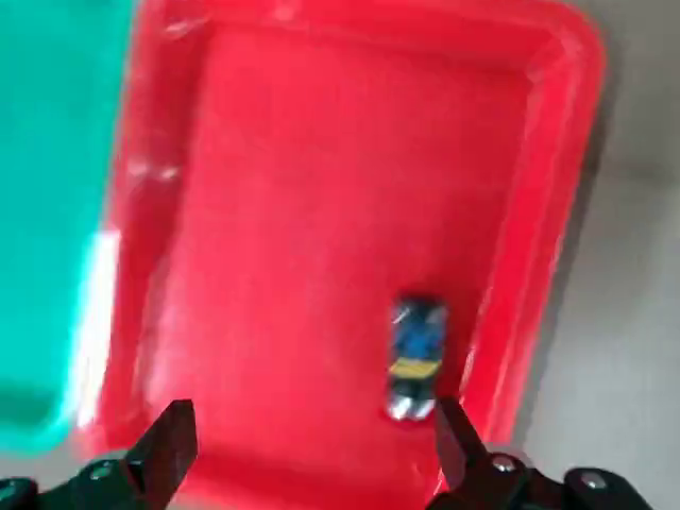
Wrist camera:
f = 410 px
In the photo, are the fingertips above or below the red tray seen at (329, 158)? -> In the photo, the fingertips are below the red tray seen at (329, 158).
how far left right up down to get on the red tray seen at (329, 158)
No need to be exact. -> Right by 1 millimeter, up by 104 millimeters.
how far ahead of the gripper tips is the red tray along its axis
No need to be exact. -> Approx. 120 millimeters.
